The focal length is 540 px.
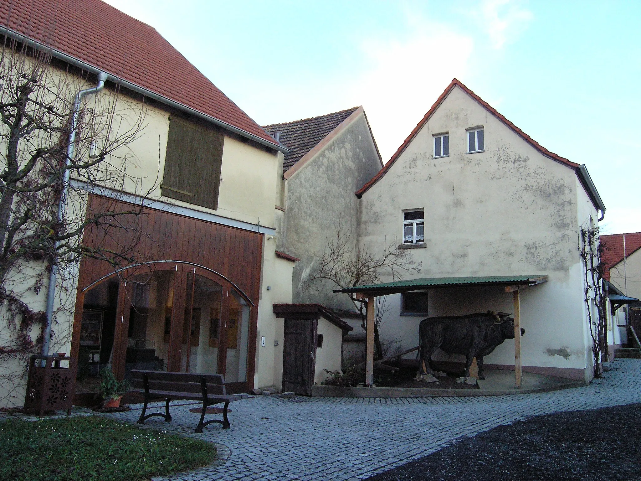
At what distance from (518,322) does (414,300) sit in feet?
16.2

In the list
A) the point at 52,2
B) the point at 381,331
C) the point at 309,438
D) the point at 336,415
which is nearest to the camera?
the point at 309,438

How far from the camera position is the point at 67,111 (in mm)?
9172

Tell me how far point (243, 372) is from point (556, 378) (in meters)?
8.54

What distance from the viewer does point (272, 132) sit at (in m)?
19.7

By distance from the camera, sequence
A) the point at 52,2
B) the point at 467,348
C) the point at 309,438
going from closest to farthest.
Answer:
the point at 309,438
the point at 52,2
the point at 467,348

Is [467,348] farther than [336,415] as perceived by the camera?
Yes

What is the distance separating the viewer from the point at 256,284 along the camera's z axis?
1334 cm

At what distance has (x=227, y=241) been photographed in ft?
41.5

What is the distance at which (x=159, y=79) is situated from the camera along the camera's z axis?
486 inches

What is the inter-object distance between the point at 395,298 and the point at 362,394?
19.2ft

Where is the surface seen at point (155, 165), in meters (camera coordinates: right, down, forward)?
(-3.45, -1.57, 11.33)

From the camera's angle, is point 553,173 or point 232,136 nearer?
point 232,136

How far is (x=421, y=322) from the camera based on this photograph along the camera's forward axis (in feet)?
50.4

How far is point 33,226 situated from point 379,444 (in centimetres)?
646

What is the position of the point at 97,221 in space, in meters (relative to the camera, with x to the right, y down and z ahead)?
(-3.00, -0.26, 7.31)

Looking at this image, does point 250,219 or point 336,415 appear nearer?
point 336,415

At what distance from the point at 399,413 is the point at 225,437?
3808 millimetres

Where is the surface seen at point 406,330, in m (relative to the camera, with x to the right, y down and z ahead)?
(2.81, 2.94, 17.83)

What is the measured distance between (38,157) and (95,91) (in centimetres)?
397

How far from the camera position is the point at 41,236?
6.52 metres

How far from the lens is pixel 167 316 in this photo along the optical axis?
37.1 feet

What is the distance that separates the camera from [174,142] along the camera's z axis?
11.9 metres
